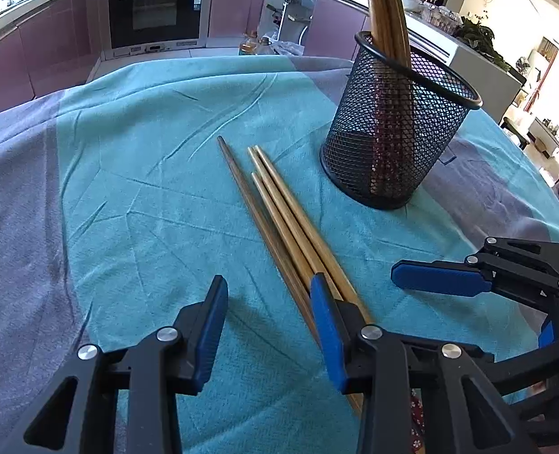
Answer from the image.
What is the depth value of the point at (197, 294)? Tell me briefly. -> The camera depth at the point at (197, 294) is 4.6 inches.
The point at (337, 81) or the oven near (156, 9): which one is nearer the camera? Use a full sentence. -> In the comparison between the point at (337, 81) and the oven near (156, 9), the closer to the camera is the point at (337, 81).
Does the point at (253, 13) fall at a range of less than 140 inches from the camera? Answer yes or no. -> Yes
Which object has the greater depth, the point at (147, 70) or the point at (107, 106)? Use a full sentence. -> Checking the point at (147, 70) against the point at (107, 106), the farther from the camera turns out to be the point at (147, 70).
Are the camera and the point at (329, 433) less than 8 inches apart? Answer yes or no. -> Yes
What's the range from the camera to the point at (438, 289)? Use a full sentence. -> From the lens, the point at (438, 289) is about 5.0 inches away.
